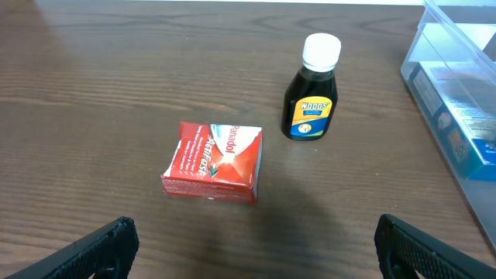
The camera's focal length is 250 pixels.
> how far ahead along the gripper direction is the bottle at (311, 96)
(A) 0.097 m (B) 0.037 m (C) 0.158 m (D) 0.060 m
(C) 0.158 m
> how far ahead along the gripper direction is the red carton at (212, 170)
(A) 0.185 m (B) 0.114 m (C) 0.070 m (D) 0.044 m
(B) 0.114 m
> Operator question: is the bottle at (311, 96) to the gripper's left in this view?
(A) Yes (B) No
(B) No
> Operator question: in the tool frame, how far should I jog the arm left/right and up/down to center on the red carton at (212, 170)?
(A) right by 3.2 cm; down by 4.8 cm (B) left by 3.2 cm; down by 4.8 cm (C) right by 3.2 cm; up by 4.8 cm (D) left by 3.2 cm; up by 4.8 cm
(B) left by 3.2 cm; down by 4.8 cm
